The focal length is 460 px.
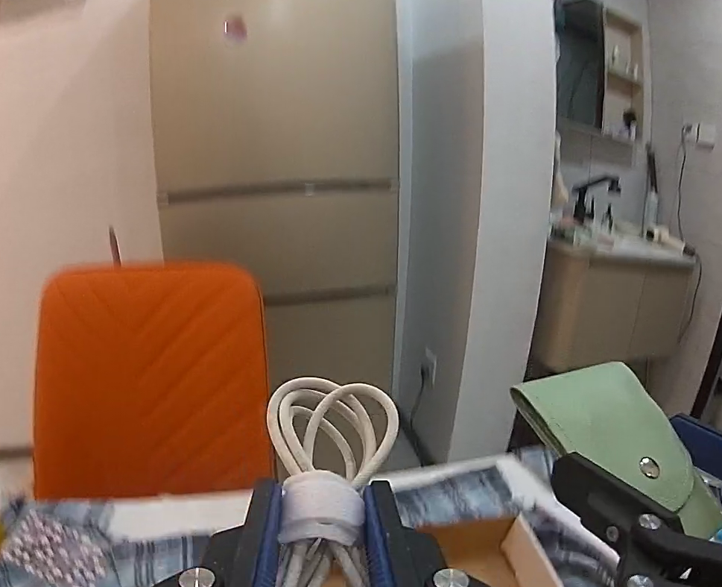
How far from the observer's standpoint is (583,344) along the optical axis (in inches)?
54.70

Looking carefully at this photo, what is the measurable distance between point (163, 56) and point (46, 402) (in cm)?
68.2

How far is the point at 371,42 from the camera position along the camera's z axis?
0.884m

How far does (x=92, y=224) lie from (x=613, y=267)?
164.8 centimetres

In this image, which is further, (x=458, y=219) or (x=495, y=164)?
(x=458, y=219)

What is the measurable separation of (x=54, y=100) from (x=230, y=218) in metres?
0.848

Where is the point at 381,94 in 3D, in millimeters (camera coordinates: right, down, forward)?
(50, -432, 925)

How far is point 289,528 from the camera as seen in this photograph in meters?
0.100

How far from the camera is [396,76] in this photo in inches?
36.36

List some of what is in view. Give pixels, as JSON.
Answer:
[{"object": "coiled white cable", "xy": [326, 526]}]

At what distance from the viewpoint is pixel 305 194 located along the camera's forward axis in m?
0.943

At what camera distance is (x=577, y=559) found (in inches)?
11.90

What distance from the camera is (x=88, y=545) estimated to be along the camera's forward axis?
28.8 cm

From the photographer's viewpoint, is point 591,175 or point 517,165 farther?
point 591,175

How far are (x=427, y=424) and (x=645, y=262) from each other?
96.5 centimetres

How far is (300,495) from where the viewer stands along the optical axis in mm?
107

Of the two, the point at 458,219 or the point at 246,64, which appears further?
the point at 458,219

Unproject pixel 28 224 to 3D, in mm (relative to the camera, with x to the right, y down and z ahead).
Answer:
(-1053, -276, 1190)
